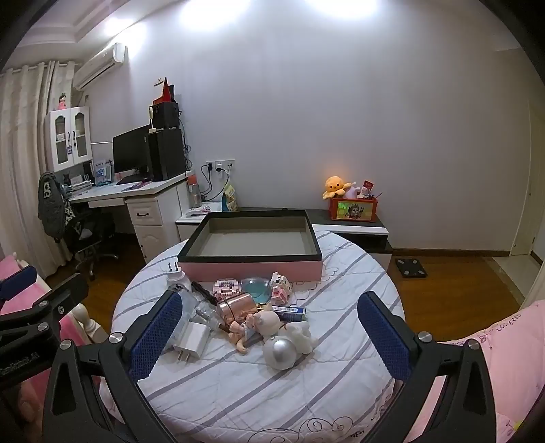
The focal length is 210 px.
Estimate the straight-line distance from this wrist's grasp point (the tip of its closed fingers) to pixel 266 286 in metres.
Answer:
0.241

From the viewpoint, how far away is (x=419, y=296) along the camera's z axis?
3.818ft

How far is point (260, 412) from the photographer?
175 mm

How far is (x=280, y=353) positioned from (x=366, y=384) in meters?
0.121

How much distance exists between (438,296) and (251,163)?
174.9cm

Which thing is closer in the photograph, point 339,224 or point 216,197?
point 339,224

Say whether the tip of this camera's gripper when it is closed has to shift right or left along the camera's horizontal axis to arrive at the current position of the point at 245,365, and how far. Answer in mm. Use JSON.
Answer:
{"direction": "left", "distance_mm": 31}

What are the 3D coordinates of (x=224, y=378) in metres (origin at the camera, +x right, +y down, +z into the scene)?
(-0.055, 0.184, 0.218)

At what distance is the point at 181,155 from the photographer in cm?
145.4

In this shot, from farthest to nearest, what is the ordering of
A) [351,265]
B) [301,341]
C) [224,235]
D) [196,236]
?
[224,235] > [196,236] > [351,265] > [301,341]

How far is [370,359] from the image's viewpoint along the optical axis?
225 millimetres

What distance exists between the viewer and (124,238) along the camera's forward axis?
2.069 meters

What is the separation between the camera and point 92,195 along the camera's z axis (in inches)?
51.36

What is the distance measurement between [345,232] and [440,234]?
3.789 feet

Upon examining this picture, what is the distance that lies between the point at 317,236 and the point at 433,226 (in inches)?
64.60

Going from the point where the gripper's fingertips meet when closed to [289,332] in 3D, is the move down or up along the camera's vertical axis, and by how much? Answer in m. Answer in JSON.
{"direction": "down", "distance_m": 0.090}

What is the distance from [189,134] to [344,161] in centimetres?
122.6

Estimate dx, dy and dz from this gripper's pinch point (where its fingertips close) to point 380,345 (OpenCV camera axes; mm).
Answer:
(50, 14, -54)

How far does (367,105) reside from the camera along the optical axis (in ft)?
3.909

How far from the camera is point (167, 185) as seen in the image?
1.276 meters

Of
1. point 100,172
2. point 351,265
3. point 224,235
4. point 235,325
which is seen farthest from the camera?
point 100,172

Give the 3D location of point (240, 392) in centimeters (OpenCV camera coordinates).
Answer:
(-3.3, 19.2, 20.0)

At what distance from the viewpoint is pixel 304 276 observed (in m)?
0.390

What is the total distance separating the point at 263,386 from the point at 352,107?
1607mm

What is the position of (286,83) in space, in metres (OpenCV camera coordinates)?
(0.131, -1.072, 1.223)

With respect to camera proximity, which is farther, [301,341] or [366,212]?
[366,212]

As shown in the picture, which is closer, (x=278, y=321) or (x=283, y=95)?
(x=278, y=321)
